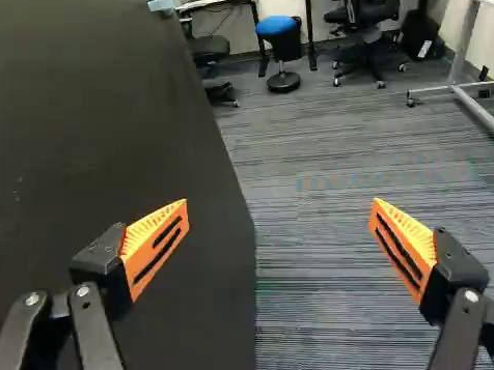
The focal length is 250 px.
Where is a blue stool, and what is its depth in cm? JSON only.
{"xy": [281, 30], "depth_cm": 191.7}
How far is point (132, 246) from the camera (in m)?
0.128
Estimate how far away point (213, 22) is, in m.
2.868
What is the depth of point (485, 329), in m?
0.098
